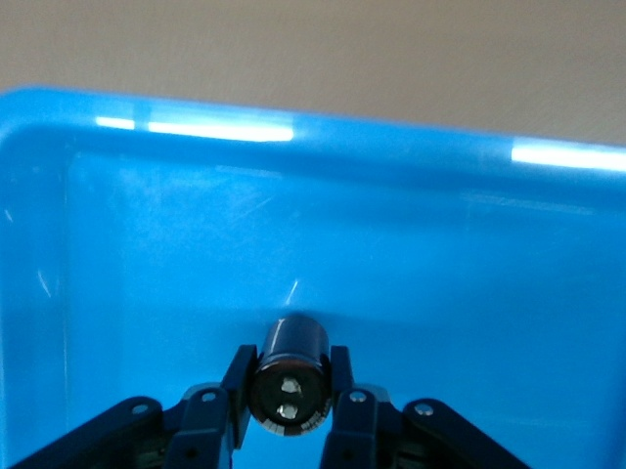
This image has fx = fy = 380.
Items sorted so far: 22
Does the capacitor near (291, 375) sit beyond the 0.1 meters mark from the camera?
yes
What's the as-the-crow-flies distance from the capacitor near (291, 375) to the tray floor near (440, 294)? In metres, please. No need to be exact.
about 0.09 meters
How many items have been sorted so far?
So far, 22 items have been sorted.
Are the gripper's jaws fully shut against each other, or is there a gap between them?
There is a gap between the jaws, with an object in it.
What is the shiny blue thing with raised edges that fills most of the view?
It looks like a blue plastic tray or bin.
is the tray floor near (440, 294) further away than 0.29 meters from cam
no
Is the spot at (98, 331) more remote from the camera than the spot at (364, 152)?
yes
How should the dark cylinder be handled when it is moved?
Grip it gently around its sides, and avoid pressing on the metal contacts at its end.
